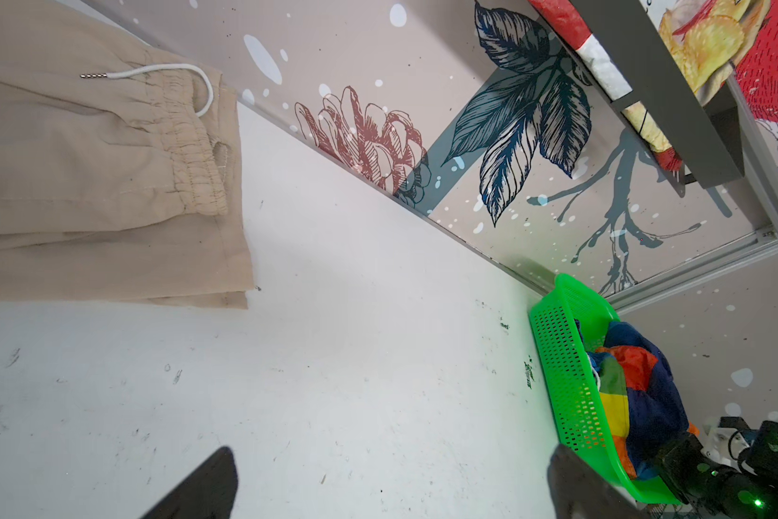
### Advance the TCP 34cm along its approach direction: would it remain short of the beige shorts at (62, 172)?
No.

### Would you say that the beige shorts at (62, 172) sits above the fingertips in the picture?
Yes.

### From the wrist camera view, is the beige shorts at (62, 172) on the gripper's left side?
Yes.

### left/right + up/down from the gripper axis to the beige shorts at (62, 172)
Left 25.2cm; up 4.5cm.

